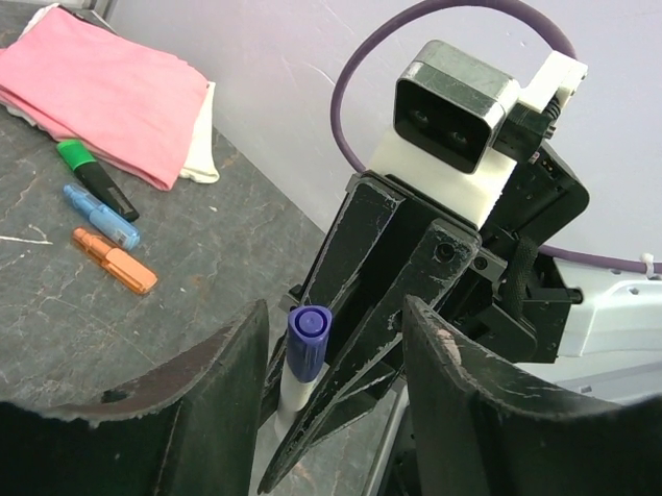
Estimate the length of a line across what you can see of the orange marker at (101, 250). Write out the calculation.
Real span ≈ 8.6 cm
Endpoints: (74, 230), (151, 288)
Span in the image = sqrt((151 - 74)^2 + (288 - 230)^2) = 96 px
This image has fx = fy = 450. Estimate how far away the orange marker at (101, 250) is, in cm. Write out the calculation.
Depth = focal length * real span / span in the image = 450 * 8.6 / 96 = 40.3 cm
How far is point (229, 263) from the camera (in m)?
0.52
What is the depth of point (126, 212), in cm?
45.6
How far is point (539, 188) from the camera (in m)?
0.25
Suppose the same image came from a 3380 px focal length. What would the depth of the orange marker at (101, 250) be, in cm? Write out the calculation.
Depth = focal length * real span / span in the image = 3380 * 8.6 / 96 = 302.8 cm
